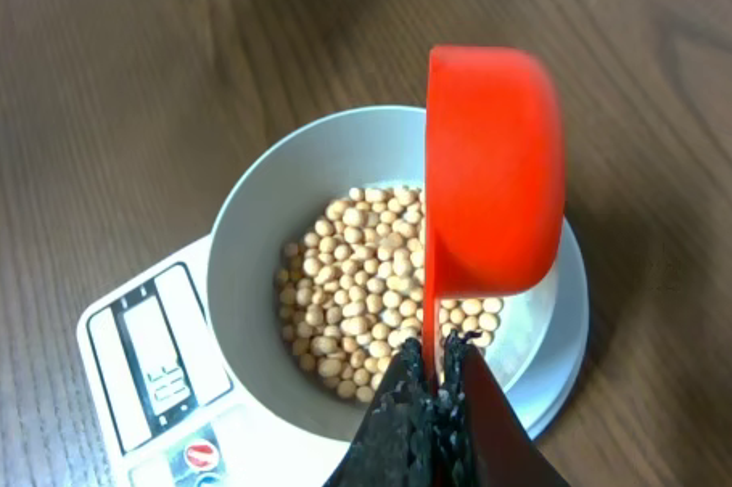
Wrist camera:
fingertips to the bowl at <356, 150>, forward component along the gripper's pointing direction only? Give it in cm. Something like 13.1 cm.
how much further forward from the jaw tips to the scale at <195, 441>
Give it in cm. About 8.4 cm.
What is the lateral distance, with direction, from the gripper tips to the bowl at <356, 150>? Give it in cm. 2.7 cm to the left, approximately.
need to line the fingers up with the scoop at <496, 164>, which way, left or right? Hmm, right.
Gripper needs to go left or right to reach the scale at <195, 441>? left
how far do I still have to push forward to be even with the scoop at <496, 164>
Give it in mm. Close to 28 mm.
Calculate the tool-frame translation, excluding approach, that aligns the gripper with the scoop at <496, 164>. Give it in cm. Go 1.5 cm to the right and 3.5 cm up.
